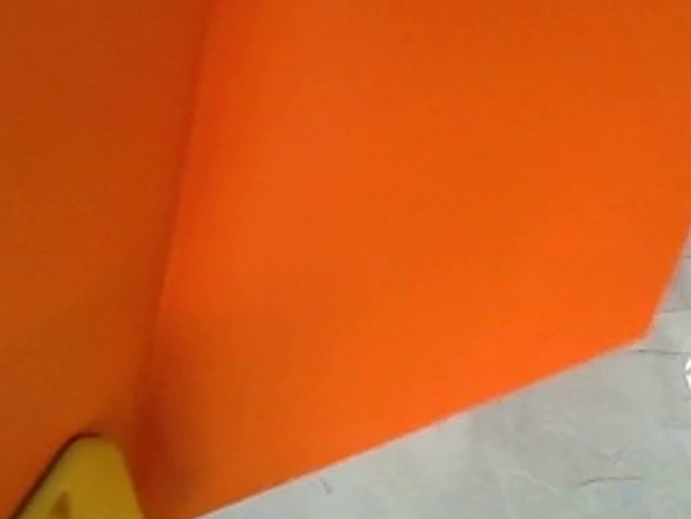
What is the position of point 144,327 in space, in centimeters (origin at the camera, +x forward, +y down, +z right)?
(19.3, 1.3, -3.7)

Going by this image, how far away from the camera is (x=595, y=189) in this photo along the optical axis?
0.19 m

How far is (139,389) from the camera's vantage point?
20.3 cm

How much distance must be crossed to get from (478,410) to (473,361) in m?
0.05

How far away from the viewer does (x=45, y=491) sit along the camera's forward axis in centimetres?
19.1

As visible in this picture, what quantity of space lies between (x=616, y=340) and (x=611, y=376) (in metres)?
0.01

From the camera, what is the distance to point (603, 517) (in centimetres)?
24.8

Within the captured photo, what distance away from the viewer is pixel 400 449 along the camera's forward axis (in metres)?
0.28

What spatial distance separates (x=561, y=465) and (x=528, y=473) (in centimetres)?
1.1

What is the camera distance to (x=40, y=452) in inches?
7.45

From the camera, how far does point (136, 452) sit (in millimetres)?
212

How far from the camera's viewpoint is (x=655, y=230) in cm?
19.9

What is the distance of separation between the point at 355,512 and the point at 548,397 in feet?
0.30

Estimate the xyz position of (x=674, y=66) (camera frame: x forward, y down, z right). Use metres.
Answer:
(0.176, -0.034, 0.058)

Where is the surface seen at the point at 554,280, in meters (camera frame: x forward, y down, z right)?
(0.203, 0.004, 0.042)

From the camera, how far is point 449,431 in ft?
0.88
